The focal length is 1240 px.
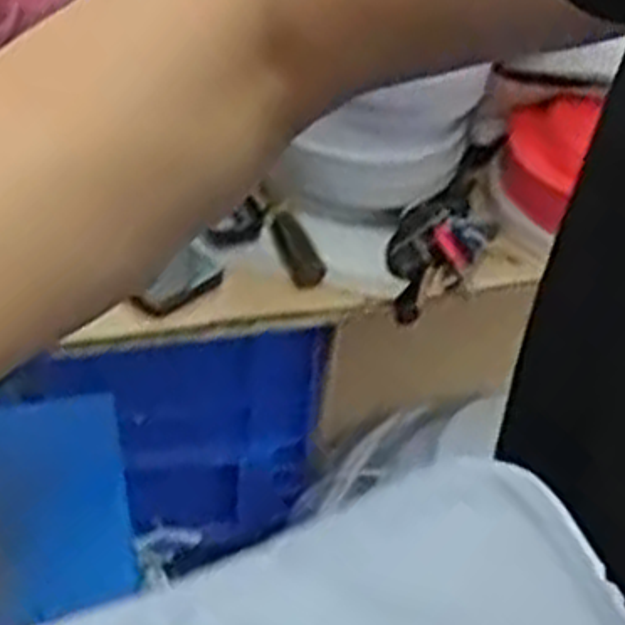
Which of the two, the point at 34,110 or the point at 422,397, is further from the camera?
the point at 422,397

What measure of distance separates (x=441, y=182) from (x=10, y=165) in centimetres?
77.1

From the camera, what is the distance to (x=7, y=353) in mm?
356

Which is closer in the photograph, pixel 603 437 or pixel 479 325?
pixel 603 437

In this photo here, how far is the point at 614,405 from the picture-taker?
0.312 m

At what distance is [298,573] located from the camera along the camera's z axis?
0.982 ft

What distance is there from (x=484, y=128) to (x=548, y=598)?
862mm

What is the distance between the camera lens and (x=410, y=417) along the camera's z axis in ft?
3.886

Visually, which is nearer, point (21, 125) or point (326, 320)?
point (21, 125)

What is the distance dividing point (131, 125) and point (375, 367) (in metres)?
0.828

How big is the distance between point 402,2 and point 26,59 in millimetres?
124

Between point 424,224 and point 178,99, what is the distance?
0.665 meters

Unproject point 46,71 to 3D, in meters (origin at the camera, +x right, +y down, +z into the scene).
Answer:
(-0.084, -0.076, 0.383)

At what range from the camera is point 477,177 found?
1.115 metres

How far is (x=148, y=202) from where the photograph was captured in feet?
1.239

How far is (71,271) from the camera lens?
1.196 ft

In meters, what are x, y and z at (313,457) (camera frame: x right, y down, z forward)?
(0.000, 0.134, 1.160)

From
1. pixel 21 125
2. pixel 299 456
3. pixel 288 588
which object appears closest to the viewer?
pixel 288 588

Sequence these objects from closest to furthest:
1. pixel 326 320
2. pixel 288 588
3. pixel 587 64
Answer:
pixel 288 588, pixel 587 64, pixel 326 320

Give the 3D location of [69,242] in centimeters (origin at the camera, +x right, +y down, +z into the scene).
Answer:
(-7.2, -2.1, 36.2)

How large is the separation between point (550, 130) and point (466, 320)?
26.9 cm

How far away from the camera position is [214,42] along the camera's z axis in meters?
0.394

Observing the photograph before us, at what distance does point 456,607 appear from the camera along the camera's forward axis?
0.284 metres
